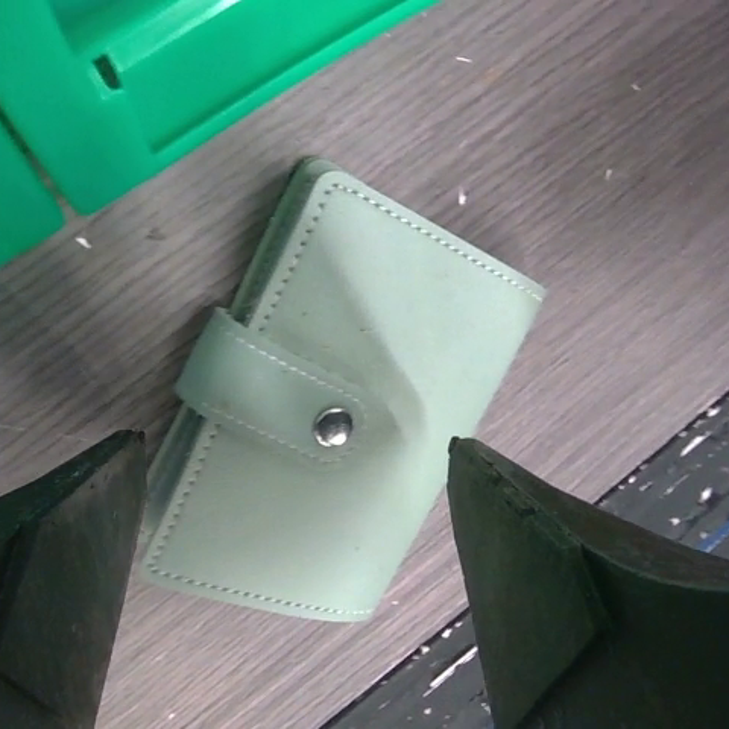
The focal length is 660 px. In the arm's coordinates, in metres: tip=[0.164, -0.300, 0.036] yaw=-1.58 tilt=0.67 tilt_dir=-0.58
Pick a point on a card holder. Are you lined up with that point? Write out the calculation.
Card holder: at (351, 403)
Spot straight below the gripper: (289, 443)
Error right in the picture ≈ 0.015 m
Error up in the picture ≈ 0.008 m
Picture right, in the arm's axes = (cos(yaw), sin(yaw)) = (cos(-1.58), sin(-1.58)) = (-0.009, -1.000)
Picture up, in the arm's axes = (-sin(yaw), cos(yaw)) = (1.000, -0.009)
Move = error right · picture right + error up · picture up = 0.015 · (-0.009, -1.000) + 0.008 · (1.000, -0.009) = (0.008, -0.015) m
Goal = tip + move = (0.164, -0.300) + (0.008, -0.015) = (0.172, -0.315) m
Distance to move = √(0.008² + (-0.015)²) = 0.017 m
Lined up (within 0.02 m)? 0.017 < 0.02, so yes
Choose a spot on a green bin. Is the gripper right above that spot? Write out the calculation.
Green bin: at (11, 137)
Spot straight below the gripper: (289, 443)
Error right in the picture ≈ -0.051 m
Error up in the picture ≈ 0.067 m
Picture right, in the arm's axes = (cos(yaw), sin(yaw)) = (cos(-1.58), sin(-1.58)) = (-0.009, -1.000)
Picture up, in the arm's axes = (-sin(yaw), cos(yaw)) = (1.000, -0.009)
Move = error right · picture right + error up · picture up = -0.051 · (-0.009, -1.000) + 0.067 · (1.000, -0.009) = (0.067, 0.050) m
Goal = tip + move = (0.164, -0.300) + (0.067, 0.050) = (0.231, -0.250) m
Distance to move = √(0.067² + 0.050²) = 0.084 m
Lined up (within 0.02 m)? 0.084 ≥ 0.02, so no
